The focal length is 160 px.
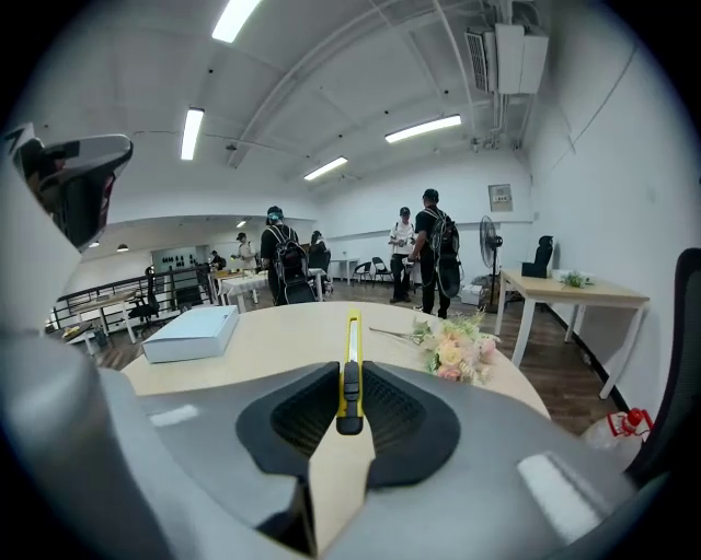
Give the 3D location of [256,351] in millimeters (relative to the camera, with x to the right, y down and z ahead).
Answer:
(-260, 198, 397)

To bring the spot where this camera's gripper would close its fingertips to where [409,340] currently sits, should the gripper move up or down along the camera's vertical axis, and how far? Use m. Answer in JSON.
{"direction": "down", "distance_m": 0.111}

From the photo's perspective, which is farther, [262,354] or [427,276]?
[427,276]

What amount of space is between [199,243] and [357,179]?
239.59 inches

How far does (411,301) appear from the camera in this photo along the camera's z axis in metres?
3.254

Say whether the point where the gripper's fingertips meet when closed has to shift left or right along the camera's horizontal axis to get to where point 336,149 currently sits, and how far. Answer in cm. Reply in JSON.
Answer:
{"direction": "left", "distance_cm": 33.5}

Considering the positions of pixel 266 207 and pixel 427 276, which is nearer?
pixel 427 276

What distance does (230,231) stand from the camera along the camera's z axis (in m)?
5.826

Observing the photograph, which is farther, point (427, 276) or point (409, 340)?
point (427, 276)

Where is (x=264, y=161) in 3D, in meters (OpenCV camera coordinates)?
(-2.175, -2.959, 3.330)

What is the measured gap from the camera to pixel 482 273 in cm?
320.6

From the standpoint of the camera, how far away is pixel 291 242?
162.9cm

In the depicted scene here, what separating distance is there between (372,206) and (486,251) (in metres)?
3.158

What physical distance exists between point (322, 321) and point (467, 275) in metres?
4.001

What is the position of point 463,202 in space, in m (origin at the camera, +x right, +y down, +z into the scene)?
(2.493, -1.711, 3.077)

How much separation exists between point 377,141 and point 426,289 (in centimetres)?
327.5

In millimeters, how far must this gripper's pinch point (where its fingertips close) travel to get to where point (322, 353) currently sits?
322

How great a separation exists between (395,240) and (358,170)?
2648mm

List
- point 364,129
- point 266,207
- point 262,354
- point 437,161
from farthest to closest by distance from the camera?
point 266,207 > point 437,161 > point 364,129 > point 262,354

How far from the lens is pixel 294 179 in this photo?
4.234m

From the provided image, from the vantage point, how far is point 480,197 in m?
2.837

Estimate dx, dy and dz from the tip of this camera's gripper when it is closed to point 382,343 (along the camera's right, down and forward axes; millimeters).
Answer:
(89, 117, 308)

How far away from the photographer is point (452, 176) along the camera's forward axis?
3022mm

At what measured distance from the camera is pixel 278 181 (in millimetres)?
4158

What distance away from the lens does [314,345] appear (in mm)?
435

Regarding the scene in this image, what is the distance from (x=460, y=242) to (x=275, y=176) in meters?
5.185

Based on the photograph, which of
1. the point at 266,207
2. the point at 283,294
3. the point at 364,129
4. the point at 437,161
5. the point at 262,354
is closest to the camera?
the point at 262,354
